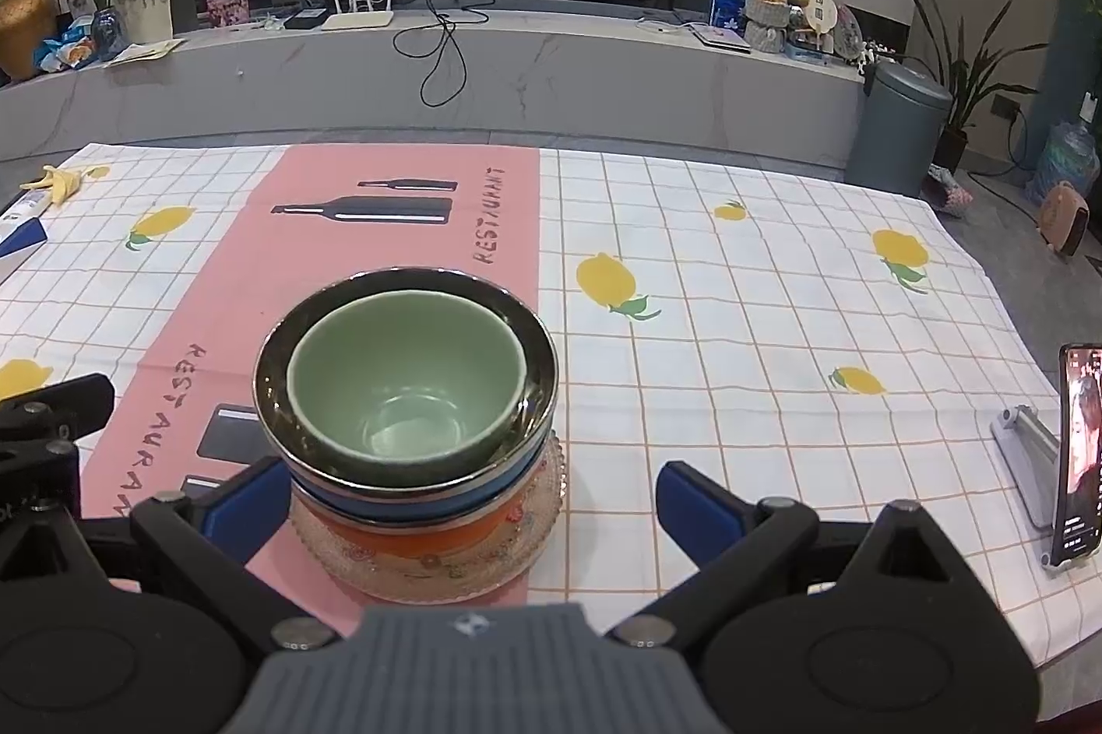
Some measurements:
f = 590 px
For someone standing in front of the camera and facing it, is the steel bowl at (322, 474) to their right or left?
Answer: right
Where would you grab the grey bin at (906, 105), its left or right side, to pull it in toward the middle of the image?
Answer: left
